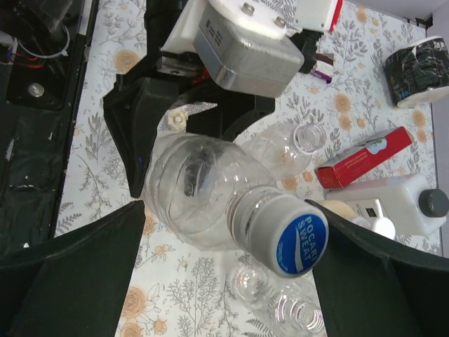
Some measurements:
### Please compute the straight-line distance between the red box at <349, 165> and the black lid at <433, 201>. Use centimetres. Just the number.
14.8

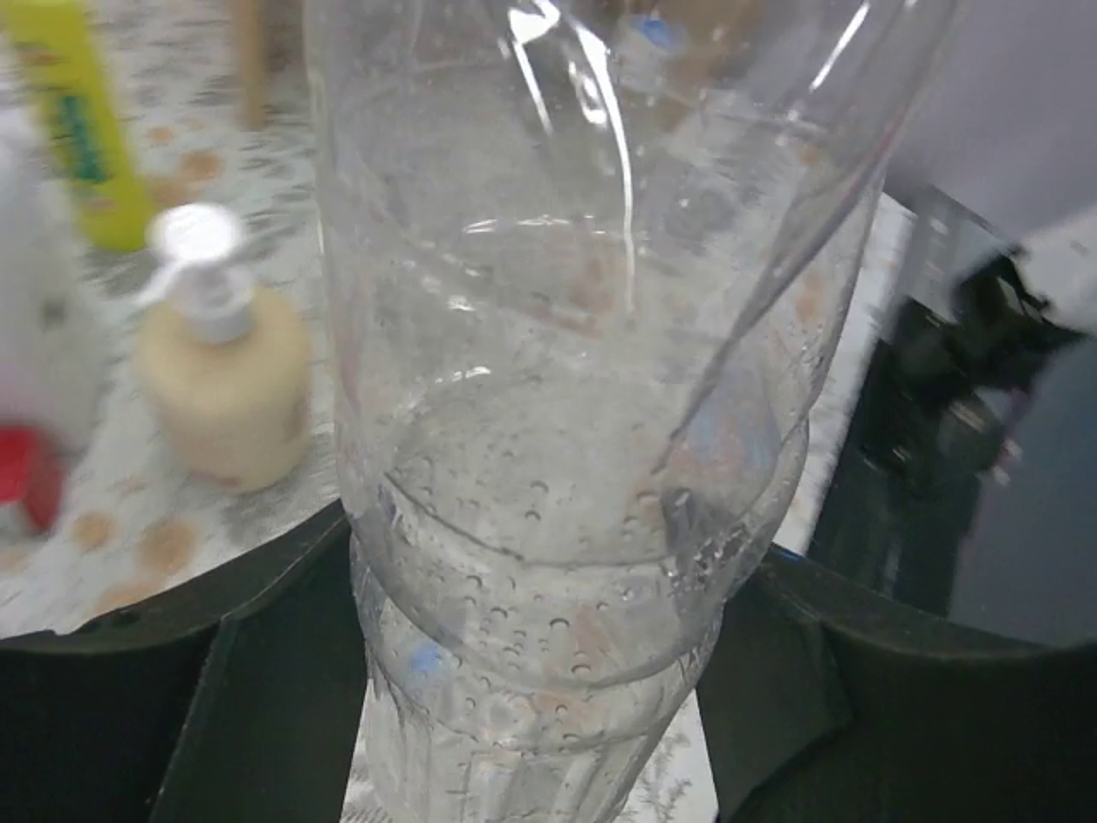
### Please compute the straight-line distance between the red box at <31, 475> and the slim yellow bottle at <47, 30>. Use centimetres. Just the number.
21.1

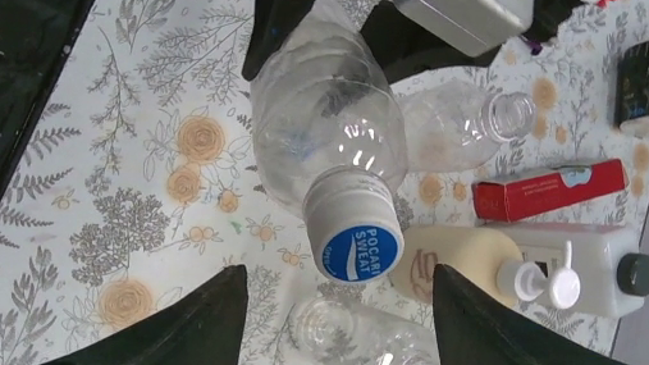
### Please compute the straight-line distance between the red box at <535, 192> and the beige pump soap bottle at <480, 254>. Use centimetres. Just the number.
16.6

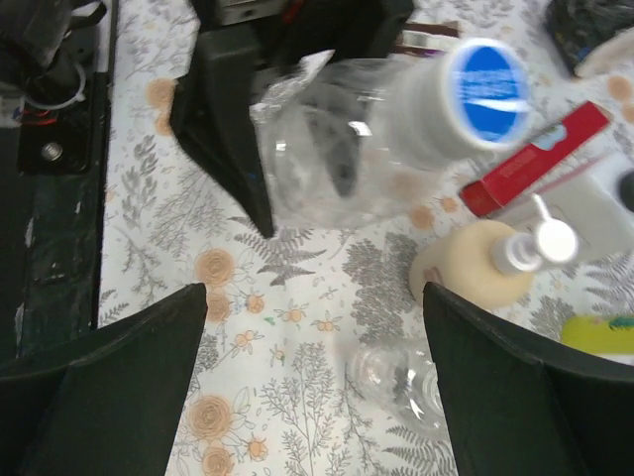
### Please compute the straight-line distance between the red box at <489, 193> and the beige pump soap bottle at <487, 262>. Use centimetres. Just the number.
13.7

